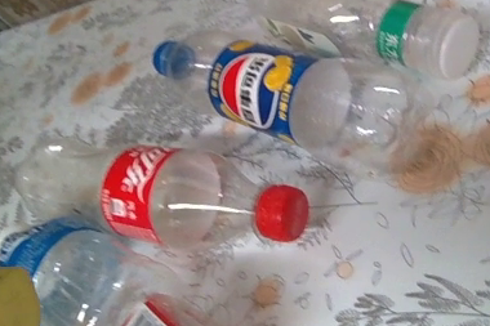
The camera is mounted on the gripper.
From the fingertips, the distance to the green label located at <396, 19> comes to 230 mm.
